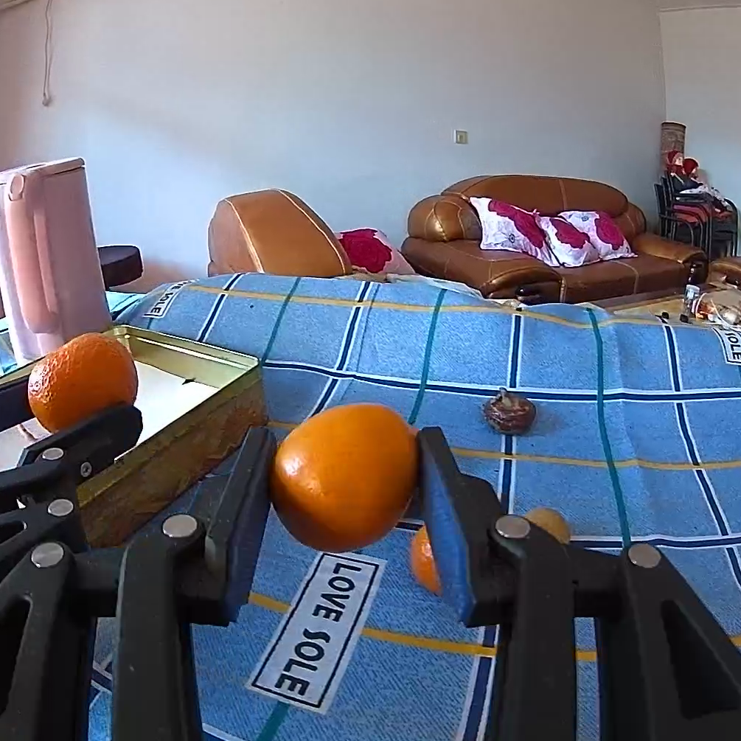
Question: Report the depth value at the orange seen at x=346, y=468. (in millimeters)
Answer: 98 mm.

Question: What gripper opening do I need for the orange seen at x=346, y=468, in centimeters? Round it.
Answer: 4 cm.

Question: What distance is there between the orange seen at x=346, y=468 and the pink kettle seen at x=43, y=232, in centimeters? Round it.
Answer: 43 cm.

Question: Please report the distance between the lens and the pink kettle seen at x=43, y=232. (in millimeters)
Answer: 378 mm.

